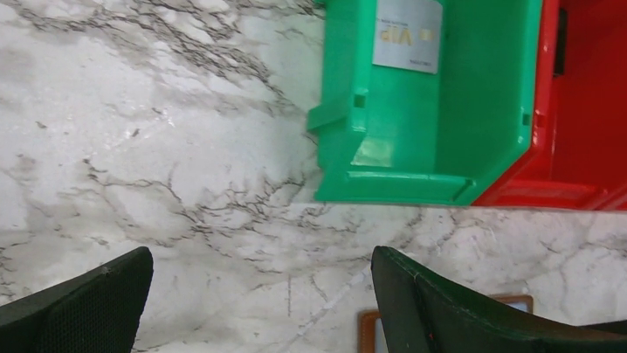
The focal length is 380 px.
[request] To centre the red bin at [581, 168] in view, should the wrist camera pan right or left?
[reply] Right
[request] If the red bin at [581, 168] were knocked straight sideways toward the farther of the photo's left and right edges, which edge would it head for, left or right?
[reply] Left
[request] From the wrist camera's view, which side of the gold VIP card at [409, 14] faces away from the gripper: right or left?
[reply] Right
